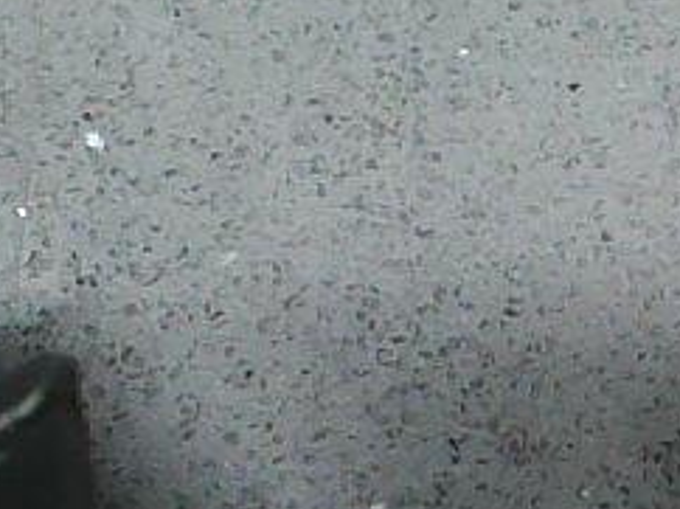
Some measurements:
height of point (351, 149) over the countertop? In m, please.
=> 0.00 m
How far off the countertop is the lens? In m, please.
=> 0.29 m
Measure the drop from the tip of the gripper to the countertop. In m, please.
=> 0.17 m
